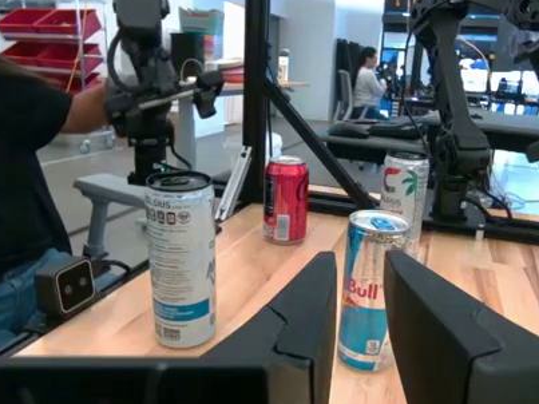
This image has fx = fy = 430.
Looking through the camera, the white can seen at (401, 195) is about 54 cm away.
With respect to the gripper tips, the lateral displacement of the white can seen at (401, 195) is 9 cm right.
